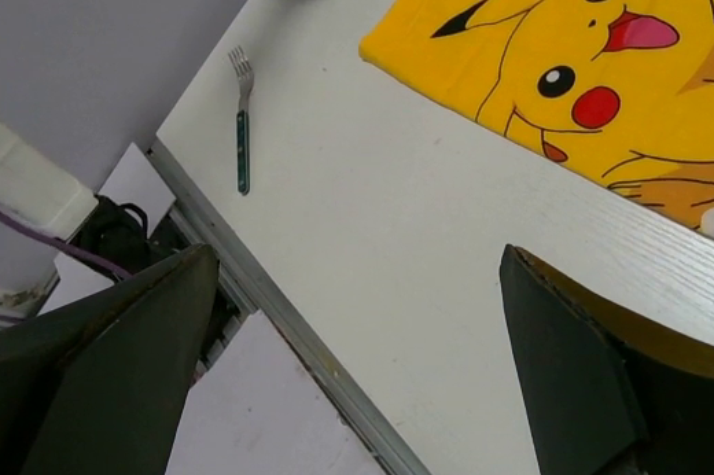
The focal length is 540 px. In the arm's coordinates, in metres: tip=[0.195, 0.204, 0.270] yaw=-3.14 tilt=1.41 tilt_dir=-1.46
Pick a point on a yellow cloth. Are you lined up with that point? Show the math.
Yellow cloth: at (614, 11)
Spot straight below the gripper: (599, 385)
Error right in the image: about 0.065 m
Error up in the image: about 0.277 m
Image right, in the arm's axes = (cos(yaw), sin(yaw)) = (cos(-3.14), sin(-3.14)) = (-1.000, -0.002)
Image up, in the arm's axes = (-sin(yaw), cos(yaw)) = (0.002, -1.000)
Move = error right * image right + error up * image up = 0.065 * (-1.000, -0.002) + 0.277 * (0.002, -1.000) = (-0.064, -0.277) m
New position = tip + move = (0.195, 0.204) + (-0.064, -0.277) = (0.131, -0.073) m
Distance to move = sqrt((-0.064)^2 + (-0.277)^2) = 0.284 m
Lined up (within 0.02 m)? 0.284 >= 0.02, so no
